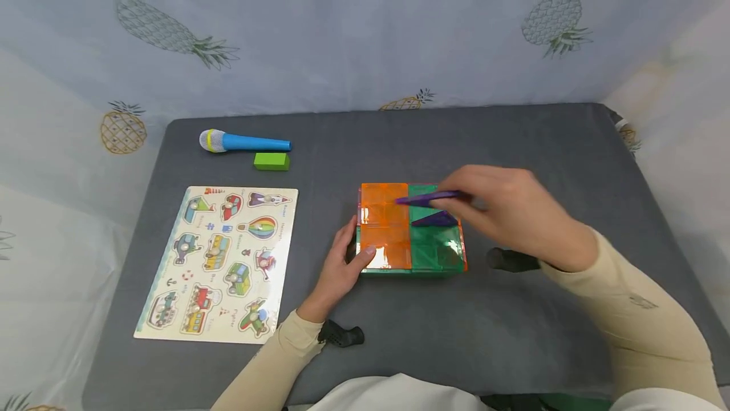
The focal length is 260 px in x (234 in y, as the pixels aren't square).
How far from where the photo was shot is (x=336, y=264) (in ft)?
1.272

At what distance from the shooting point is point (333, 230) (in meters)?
0.493

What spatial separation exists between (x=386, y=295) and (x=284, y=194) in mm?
284

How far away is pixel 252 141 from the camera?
0.539 metres

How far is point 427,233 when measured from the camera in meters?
0.408

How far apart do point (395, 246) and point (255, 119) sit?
0.458 metres

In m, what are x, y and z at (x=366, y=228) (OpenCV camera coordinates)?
(0.001, 0.041, 0.410)

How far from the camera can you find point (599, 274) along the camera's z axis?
9.07 inches

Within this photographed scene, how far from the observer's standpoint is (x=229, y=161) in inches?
21.56

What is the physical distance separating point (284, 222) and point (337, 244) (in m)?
0.139

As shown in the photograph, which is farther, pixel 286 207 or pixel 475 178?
pixel 286 207

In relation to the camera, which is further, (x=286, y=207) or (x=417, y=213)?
(x=286, y=207)

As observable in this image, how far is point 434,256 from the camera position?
1.277ft

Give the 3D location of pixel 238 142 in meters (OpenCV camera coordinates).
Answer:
(-0.260, -0.142, 0.535)

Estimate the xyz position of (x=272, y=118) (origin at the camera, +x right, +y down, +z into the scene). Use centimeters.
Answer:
(-21.3, -22.0, 60.0)

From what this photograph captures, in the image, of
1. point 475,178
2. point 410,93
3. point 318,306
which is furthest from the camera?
point 410,93

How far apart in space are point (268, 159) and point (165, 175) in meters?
0.221

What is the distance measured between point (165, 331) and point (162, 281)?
0.090m

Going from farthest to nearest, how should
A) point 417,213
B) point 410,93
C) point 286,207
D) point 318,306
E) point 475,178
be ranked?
1. point 410,93
2. point 286,207
3. point 417,213
4. point 318,306
5. point 475,178

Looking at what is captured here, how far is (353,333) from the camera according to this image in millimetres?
389

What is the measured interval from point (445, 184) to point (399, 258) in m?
0.165

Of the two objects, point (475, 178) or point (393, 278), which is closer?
point (475, 178)

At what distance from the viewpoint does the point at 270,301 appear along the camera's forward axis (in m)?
0.438
